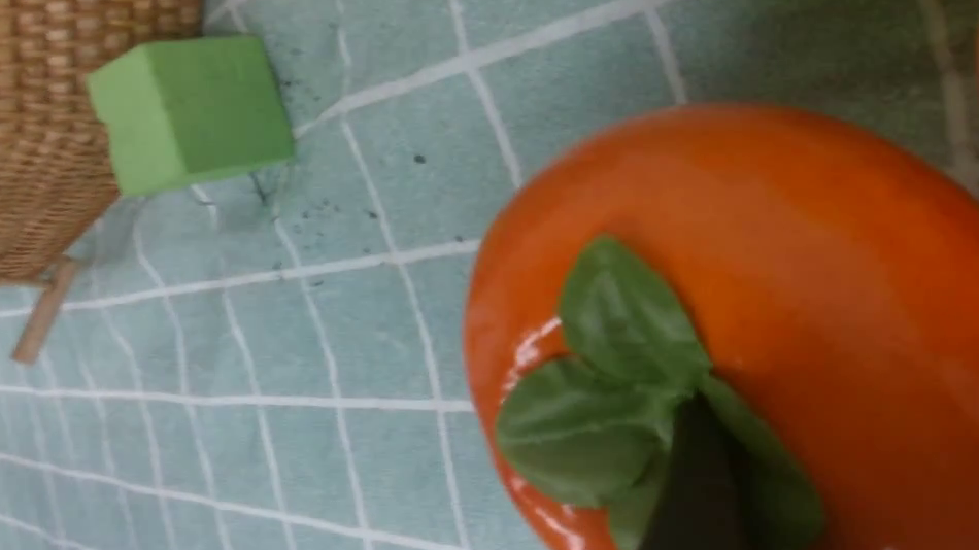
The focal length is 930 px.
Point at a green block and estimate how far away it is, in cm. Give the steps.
Pixel: (182, 94)
Edge pixels: (168, 42), (211, 179)
Span in the image = √((211 - 168)² + (179 - 42)²) = 144 px
Actual span ≈ 3.7 cm
Distance from the camera = focal length × actual span / span in the image = 930 × 3.7 / 144 = 23.9 cm
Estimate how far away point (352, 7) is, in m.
0.241
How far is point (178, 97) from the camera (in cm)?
24.6
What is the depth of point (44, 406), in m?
0.474
